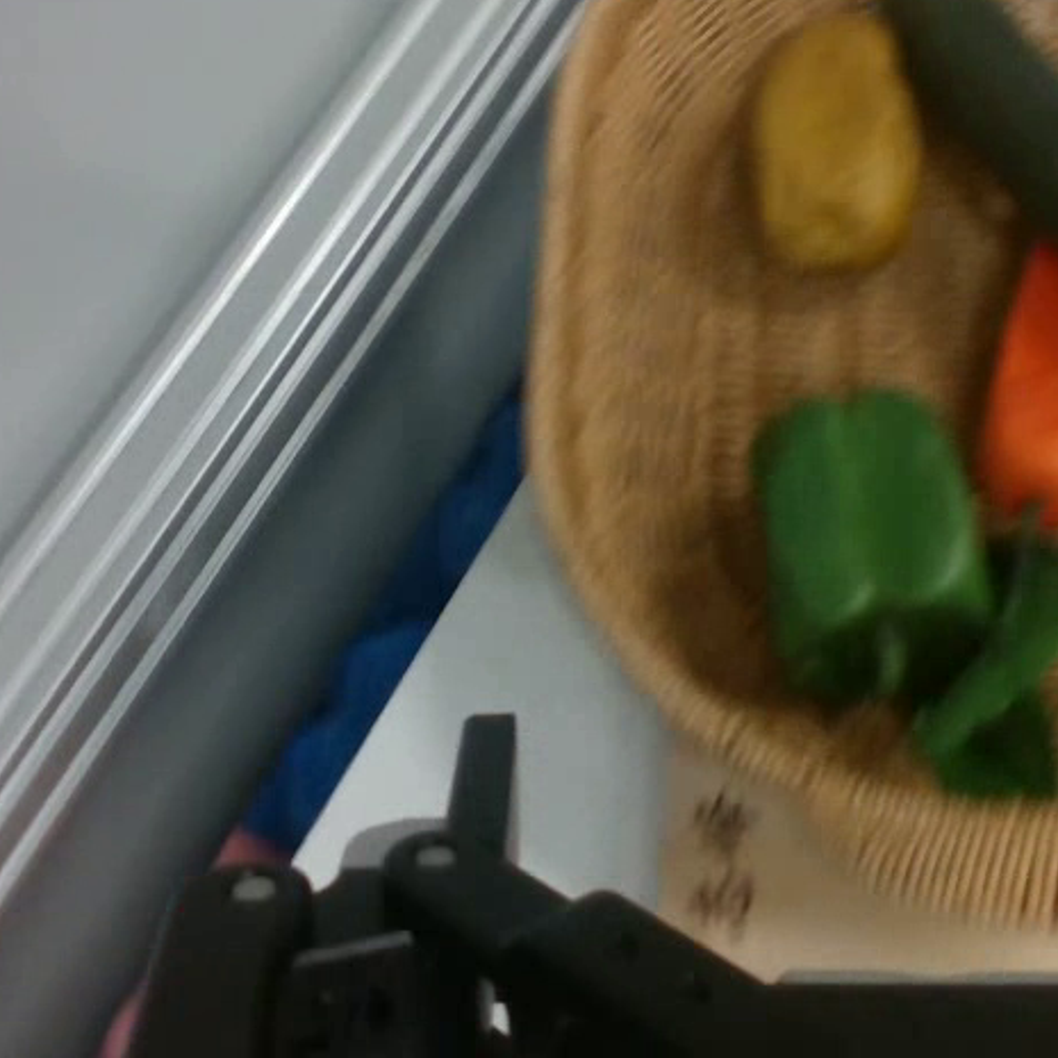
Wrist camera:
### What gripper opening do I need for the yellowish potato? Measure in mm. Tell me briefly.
The yellowish potato: about 56 millimetres.

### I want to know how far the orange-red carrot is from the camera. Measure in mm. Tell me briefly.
Close to 426 millimetres.

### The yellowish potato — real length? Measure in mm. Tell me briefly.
Roughly 88 millimetres at its longest.

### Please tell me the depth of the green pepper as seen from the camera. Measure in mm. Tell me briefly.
It's 392 millimetres away.

